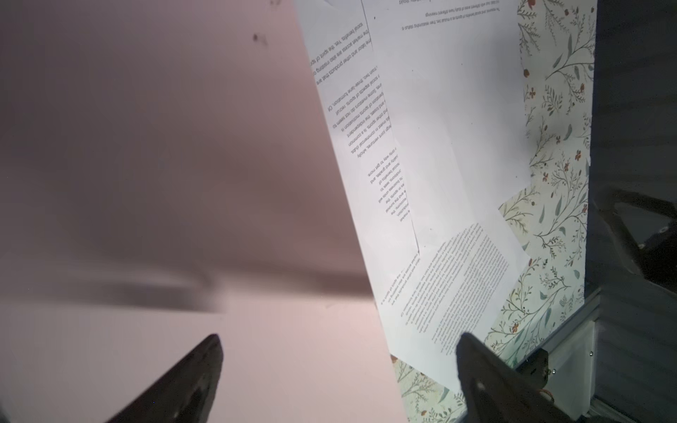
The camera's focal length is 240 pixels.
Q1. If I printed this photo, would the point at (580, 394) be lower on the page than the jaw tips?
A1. yes

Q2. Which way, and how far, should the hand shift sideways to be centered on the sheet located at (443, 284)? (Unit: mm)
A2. right: 125 mm

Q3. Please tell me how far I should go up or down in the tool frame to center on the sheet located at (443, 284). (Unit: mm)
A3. down: 109 mm

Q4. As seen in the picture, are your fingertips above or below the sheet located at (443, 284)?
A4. below

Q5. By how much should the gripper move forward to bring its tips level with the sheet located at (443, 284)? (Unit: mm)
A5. 151 mm

